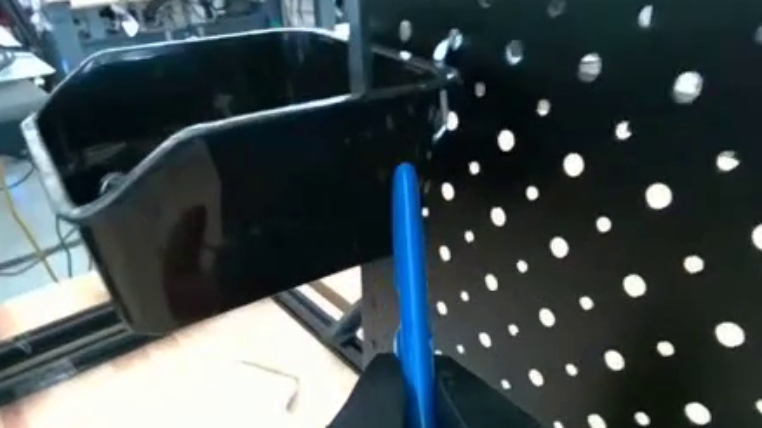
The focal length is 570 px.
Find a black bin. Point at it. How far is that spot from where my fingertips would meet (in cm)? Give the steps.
Where the fingertips would meet: at (419, 382), depth ≈ 10.9 cm
Black bin: at (216, 159), depth ≈ 12.9 cm
Forward = object depth - fingertip depth = 12.9 - 10.9 = 2.0 cm
Right of the fingertips ≈ -4.5 cm
Down from the fingertips ≈ -4.8 cm
Distance = √(forward² + right² + down²) = √(2.0² + (-4.5)² + (-4.8)²) = 6.9 cm
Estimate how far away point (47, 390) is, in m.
0.51
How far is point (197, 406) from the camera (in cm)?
46.2
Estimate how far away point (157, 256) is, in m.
0.14
